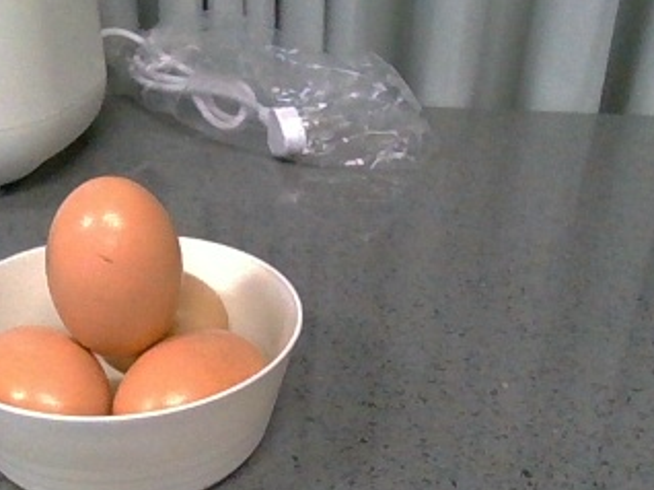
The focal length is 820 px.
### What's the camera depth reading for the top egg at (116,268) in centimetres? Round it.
Around 24 centimetres.

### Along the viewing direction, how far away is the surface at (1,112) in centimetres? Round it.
Around 43 centimetres.

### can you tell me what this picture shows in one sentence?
a white bowl of brown eggs sits on a speckled grey surface, with a white cord in a clear plastic bag behind it.

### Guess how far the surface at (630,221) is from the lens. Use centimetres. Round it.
Around 49 centimetres.

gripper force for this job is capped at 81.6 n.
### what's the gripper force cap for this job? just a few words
81.6 n

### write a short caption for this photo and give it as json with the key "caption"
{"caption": "brown eggs piled in a white bowl on a speckled grey counter"}

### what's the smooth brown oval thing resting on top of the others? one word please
egg

